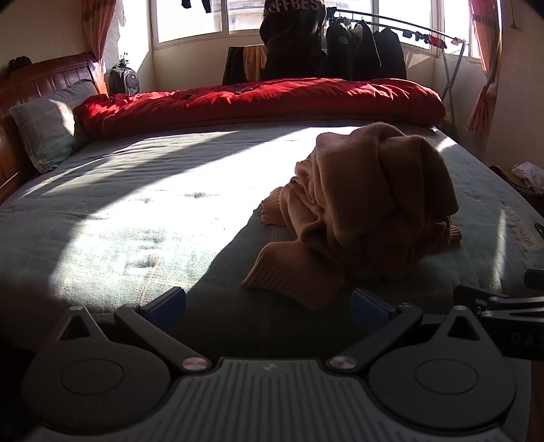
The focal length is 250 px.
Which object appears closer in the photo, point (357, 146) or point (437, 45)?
point (357, 146)

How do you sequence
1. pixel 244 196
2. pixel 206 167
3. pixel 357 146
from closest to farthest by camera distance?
pixel 357 146, pixel 244 196, pixel 206 167

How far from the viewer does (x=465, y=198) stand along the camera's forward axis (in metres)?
0.456

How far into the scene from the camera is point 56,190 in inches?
22.42

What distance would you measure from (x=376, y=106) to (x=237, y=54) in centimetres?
138.2

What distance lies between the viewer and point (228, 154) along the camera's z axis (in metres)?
0.658

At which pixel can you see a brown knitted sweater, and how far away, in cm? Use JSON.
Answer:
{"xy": [371, 203], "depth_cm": 23.6}

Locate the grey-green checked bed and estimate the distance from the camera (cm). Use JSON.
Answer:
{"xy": [136, 210], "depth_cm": 44.6}

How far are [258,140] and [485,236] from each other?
0.657 meters

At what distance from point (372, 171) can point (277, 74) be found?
4.604 feet

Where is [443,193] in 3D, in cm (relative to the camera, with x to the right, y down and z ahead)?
(20.2, -4.1, 24.1)

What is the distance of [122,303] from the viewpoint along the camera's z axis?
0.912ft

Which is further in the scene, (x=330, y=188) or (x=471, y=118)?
(x=471, y=118)

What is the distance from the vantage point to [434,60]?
1959 millimetres

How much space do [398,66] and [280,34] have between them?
4.164 feet

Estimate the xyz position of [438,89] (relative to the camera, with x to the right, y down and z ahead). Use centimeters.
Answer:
(190.6, -157.8, 205.5)

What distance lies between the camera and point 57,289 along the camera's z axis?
0.288 meters

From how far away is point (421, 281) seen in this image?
0.965ft

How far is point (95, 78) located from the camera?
1.172 meters

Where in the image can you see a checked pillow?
(47,132)

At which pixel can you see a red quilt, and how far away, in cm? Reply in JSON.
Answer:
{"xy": [258, 102], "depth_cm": 91.0}
